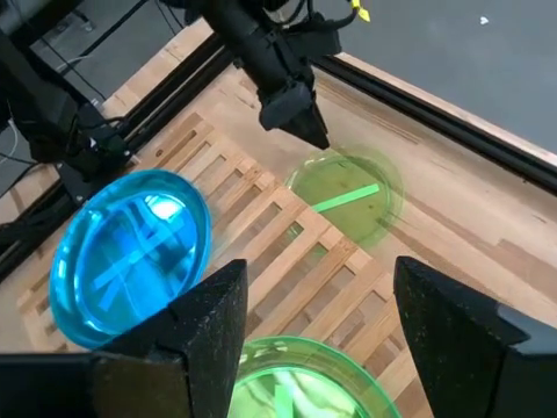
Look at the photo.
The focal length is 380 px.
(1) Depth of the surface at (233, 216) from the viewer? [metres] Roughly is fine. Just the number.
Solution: 0.32
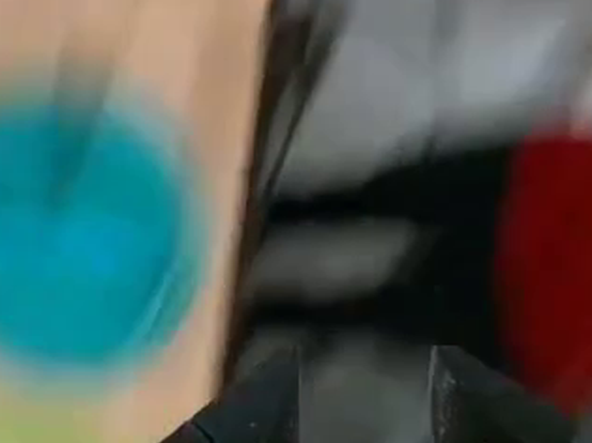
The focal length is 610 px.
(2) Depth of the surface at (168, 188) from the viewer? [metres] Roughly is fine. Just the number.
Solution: 0.38
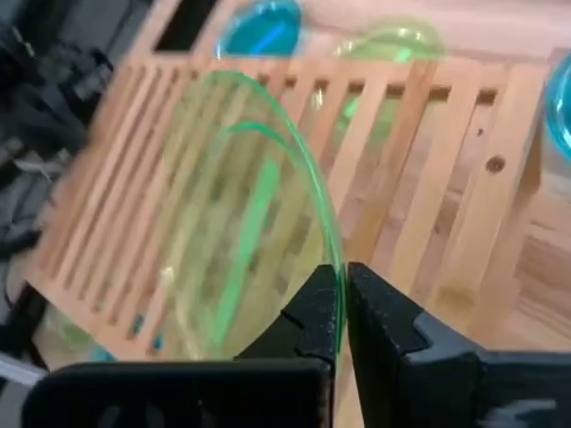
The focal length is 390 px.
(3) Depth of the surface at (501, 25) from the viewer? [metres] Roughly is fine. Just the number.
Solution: 0.38
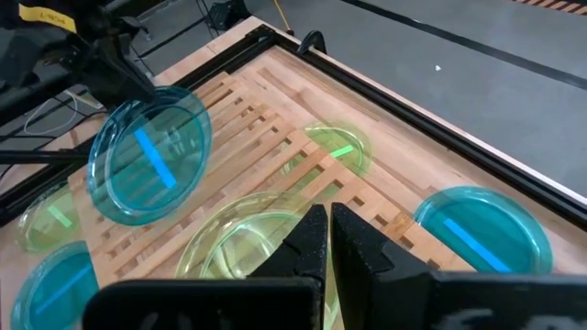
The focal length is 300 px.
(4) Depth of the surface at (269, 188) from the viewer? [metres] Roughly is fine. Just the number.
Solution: 0.30
